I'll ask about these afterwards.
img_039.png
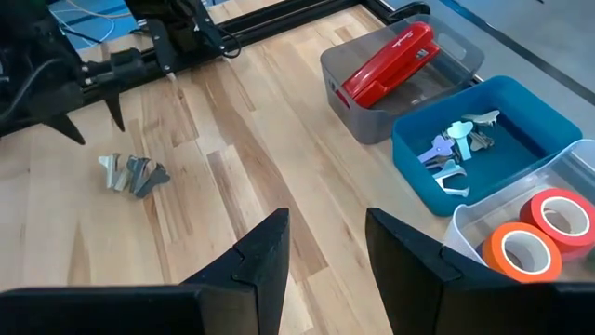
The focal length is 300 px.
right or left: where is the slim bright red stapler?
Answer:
right
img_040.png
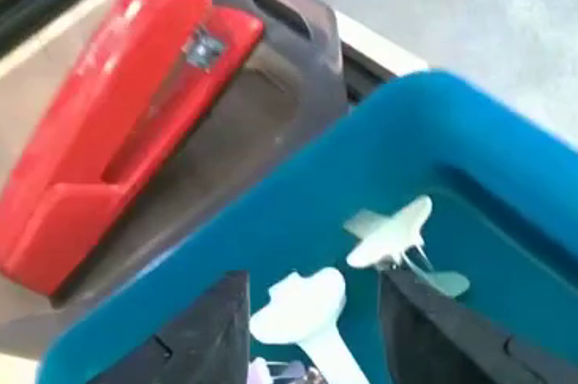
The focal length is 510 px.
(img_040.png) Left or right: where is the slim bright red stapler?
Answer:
left
